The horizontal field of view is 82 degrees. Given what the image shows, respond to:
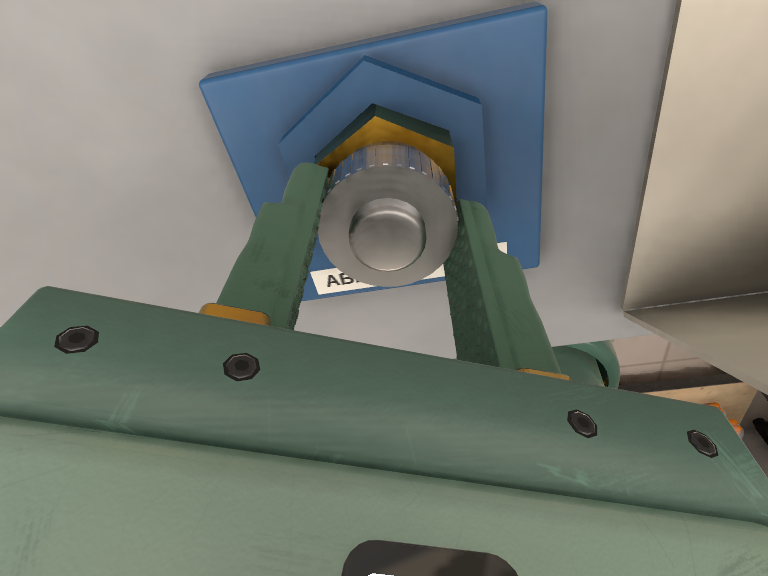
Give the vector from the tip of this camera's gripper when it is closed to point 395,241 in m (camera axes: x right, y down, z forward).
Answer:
(0.002, 0.013, -0.017)

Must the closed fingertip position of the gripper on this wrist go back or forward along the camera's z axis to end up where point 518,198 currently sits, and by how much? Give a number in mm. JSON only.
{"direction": "forward", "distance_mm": 30}

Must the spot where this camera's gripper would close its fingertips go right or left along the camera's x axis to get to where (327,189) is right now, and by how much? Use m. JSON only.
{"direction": "left", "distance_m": 0.019}

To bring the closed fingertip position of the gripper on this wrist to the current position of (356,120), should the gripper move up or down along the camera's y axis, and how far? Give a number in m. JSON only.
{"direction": "up", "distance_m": 0.031}

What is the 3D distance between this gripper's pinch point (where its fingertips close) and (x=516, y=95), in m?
0.061

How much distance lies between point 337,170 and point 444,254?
0.142ft

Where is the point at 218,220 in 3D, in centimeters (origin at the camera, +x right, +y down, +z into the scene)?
(-7.6, -3.1, 20.3)

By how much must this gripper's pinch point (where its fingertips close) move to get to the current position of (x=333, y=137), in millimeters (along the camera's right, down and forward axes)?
(-19, -27, 7)

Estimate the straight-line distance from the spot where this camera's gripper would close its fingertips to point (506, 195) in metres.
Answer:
0.058

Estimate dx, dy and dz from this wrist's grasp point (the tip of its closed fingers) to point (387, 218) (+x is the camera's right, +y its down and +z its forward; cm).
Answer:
(0.0, 0.7, -2.2)

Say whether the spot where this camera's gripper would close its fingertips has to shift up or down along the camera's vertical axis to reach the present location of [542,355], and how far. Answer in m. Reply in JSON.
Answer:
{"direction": "down", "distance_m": 0.042}

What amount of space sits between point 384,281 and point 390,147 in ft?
0.144

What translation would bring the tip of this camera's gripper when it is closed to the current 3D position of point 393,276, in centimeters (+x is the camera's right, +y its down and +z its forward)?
(0.2, 2.3, -0.1)

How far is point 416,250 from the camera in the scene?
0.136m

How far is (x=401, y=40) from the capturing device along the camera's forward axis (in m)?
0.145

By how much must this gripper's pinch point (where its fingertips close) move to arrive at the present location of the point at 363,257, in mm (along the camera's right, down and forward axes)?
(-8, 18, -13)

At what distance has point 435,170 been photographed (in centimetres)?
13.6

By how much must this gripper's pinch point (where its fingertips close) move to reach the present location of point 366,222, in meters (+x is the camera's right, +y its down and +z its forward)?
(-0.006, 0.008, -0.021)

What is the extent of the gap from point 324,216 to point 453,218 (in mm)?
40

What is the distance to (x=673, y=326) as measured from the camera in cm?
19.5
